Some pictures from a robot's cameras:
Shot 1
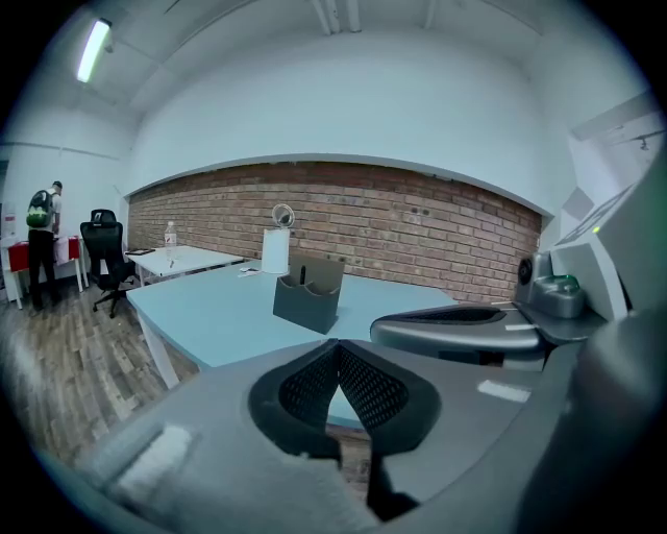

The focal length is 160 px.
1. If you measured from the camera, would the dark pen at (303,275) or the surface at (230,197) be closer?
The dark pen at (303,275)
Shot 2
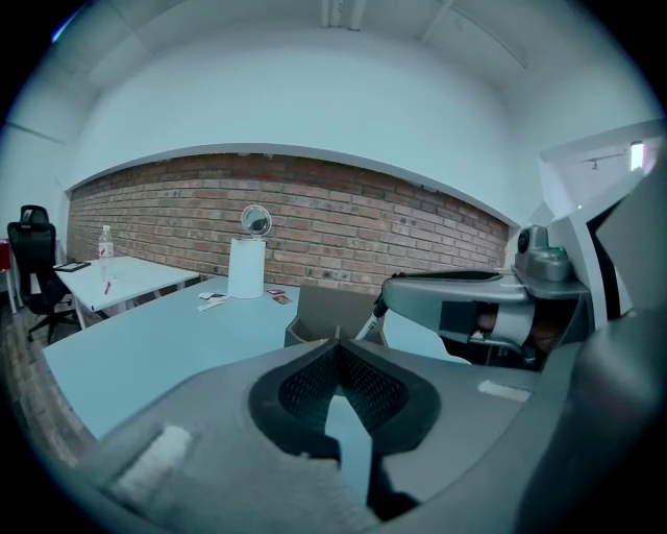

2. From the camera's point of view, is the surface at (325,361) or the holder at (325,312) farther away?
The holder at (325,312)
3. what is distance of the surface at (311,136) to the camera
0.576 meters
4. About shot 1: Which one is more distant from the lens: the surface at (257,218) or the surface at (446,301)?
The surface at (257,218)
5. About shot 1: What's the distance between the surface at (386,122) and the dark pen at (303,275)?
0.890 meters
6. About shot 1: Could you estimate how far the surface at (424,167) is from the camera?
0.664 meters
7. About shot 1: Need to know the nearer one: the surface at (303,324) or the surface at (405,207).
The surface at (303,324)
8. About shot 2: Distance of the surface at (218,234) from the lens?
0.697 meters
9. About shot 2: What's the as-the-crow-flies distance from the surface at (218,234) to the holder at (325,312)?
0.767 meters
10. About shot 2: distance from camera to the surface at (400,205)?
0.782 meters
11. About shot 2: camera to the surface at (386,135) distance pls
0.606 meters
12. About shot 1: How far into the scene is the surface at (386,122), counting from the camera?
0.634 meters
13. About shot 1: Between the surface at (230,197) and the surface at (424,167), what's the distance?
1.262 meters
